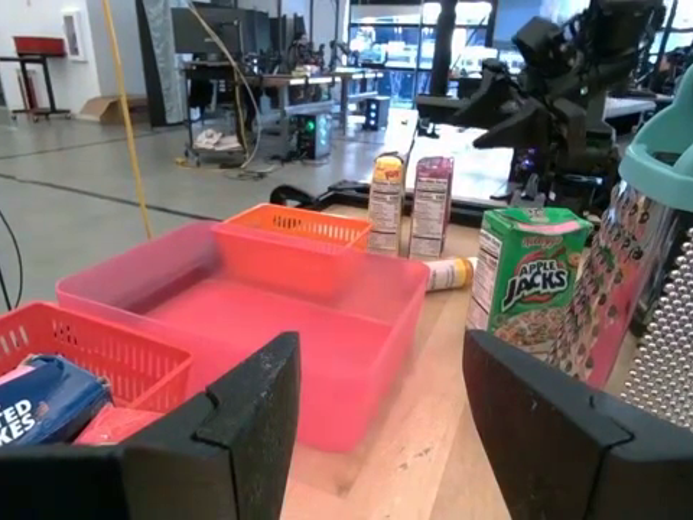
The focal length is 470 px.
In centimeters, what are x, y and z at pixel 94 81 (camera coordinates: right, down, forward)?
(-289.6, -204.7, 528.1)

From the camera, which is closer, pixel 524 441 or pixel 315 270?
pixel 524 441

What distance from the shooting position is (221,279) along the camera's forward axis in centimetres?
50.2

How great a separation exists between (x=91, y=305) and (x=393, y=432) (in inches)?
8.88

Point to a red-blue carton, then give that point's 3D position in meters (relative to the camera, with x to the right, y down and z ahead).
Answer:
(2, 412), at (-0.109, 0.048, 0.143)

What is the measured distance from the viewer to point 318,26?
4.894m

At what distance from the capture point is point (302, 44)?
14.847 feet

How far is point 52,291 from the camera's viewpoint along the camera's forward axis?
6.770 feet

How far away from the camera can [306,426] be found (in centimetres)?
28.5

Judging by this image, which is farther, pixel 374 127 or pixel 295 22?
pixel 374 127

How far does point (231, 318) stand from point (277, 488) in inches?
14.41

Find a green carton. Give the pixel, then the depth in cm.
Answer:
[527, 282], 37.7 cm

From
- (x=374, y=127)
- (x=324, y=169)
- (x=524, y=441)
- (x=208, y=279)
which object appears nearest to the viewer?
(x=524, y=441)

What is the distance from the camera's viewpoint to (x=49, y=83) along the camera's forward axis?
5355mm

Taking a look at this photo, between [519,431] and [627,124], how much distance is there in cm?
162.3

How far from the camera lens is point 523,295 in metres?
0.381

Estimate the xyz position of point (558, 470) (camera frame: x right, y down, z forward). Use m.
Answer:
(0.031, 0.031, 0.069)

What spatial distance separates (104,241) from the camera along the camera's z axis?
2585mm

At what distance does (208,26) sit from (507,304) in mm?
3678
